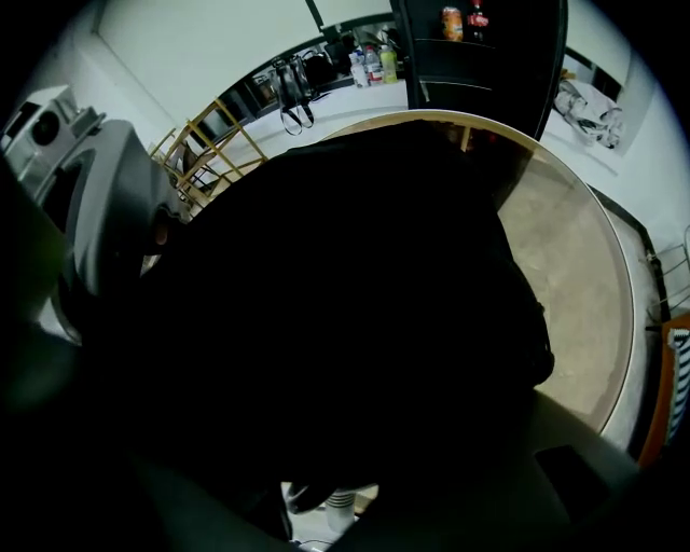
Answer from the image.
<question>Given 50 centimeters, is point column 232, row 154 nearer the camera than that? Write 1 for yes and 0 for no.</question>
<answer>0</answer>
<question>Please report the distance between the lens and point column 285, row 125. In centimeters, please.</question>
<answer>That's 81.1 centimeters.</answer>
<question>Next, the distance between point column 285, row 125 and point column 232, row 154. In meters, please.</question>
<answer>About 0.613 meters, straight-line.</answer>
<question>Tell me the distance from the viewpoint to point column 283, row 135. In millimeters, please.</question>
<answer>Somewhere near 880 millimeters.</answer>
